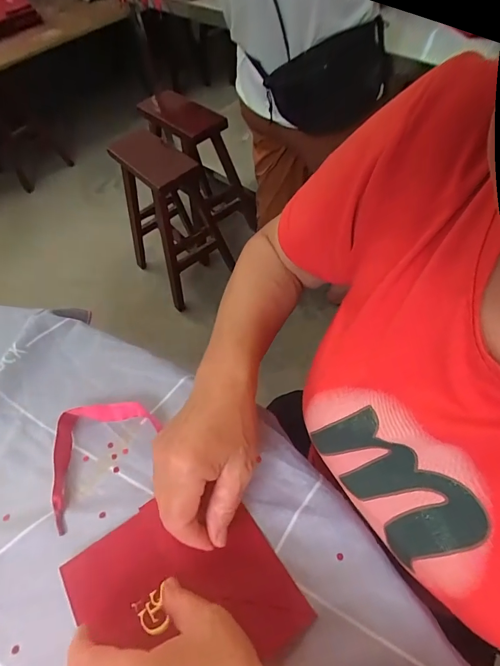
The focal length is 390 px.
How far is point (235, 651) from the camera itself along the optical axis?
216mm

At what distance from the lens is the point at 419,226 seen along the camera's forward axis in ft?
0.756

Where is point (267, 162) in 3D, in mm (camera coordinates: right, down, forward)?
(51, -507, 1160)

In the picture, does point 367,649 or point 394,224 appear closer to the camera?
point 394,224

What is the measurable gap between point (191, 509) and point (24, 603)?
161 mm

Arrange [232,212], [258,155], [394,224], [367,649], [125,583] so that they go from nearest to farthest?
1. [394,224]
2. [367,649]
3. [125,583]
4. [258,155]
5. [232,212]

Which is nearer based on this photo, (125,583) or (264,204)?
(125,583)

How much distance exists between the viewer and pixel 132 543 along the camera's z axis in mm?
306

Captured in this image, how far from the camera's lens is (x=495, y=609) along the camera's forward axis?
0.232 metres

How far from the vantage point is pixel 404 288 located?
247mm

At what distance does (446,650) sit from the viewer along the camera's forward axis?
259mm

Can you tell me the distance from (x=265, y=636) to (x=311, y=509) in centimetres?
9.0

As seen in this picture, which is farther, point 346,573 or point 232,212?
point 232,212

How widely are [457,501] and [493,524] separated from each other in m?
0.021

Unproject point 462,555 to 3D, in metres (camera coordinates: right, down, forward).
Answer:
(0.133, 0.139, 0.245)

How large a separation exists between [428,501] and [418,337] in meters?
0.111

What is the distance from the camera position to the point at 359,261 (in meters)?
0.281

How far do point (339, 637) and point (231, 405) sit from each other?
0.570 ft

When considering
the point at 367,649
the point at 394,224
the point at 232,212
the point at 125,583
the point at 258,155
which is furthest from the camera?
the point at 232,212

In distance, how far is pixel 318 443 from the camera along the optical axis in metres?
0.322

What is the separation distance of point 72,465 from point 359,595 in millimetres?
262

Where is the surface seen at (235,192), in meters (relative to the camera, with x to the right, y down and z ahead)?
(-0.065, -0.626, 1.739)

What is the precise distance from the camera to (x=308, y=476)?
0.330 m
